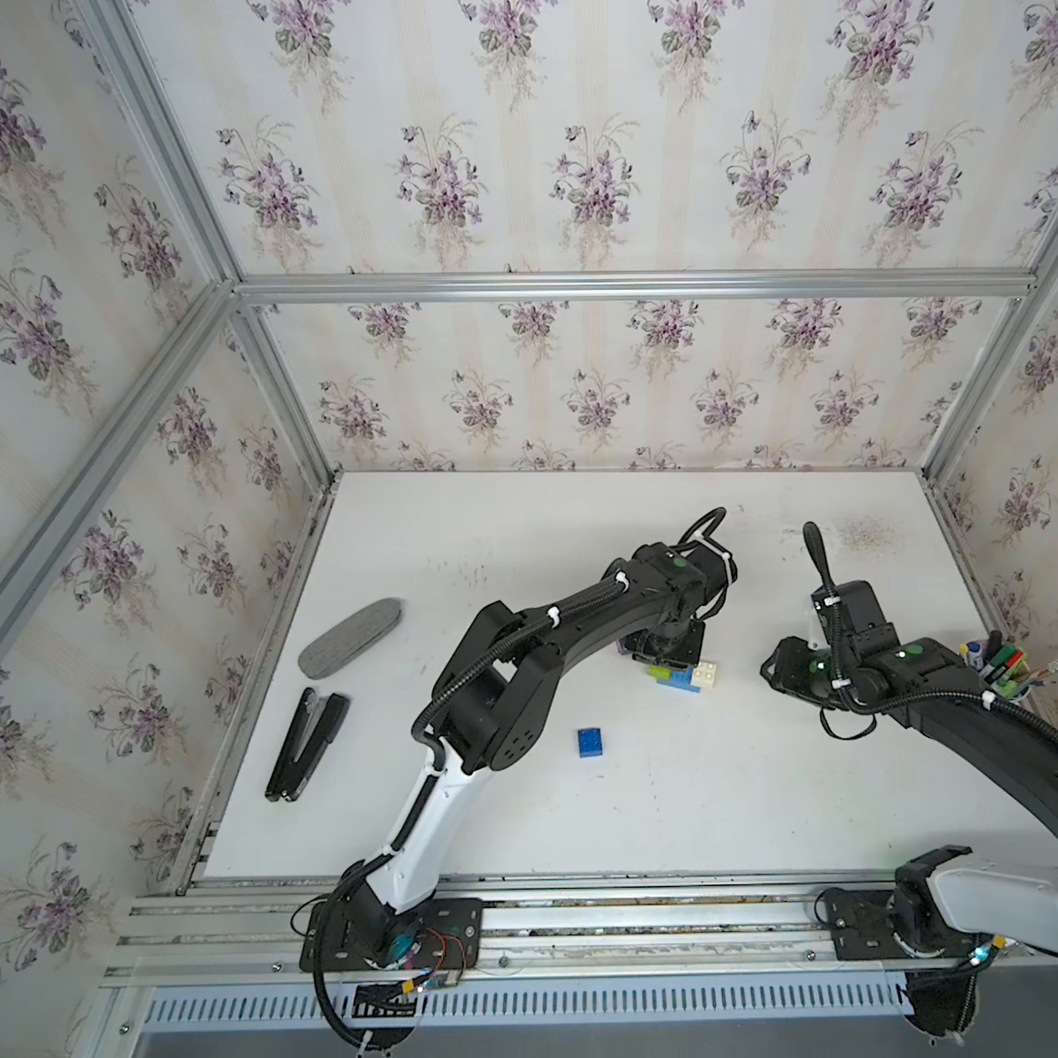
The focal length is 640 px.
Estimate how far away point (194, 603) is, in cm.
89.6
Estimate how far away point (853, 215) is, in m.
0.925
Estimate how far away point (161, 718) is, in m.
0.826
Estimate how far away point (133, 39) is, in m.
0.725
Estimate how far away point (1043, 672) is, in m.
0.811
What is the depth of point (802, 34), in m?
0.771
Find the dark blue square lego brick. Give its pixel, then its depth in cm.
(590, 738), 87.7 cm
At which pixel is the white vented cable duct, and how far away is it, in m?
(265, 1010), 0.697 m
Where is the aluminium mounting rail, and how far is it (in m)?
(532, 915), 0.765 m
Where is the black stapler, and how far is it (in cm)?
(319, 720), 88.0 cm
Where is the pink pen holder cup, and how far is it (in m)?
(1006, 671), 0.848 m
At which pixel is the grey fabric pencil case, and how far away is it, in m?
(340, 643), 0.946 m
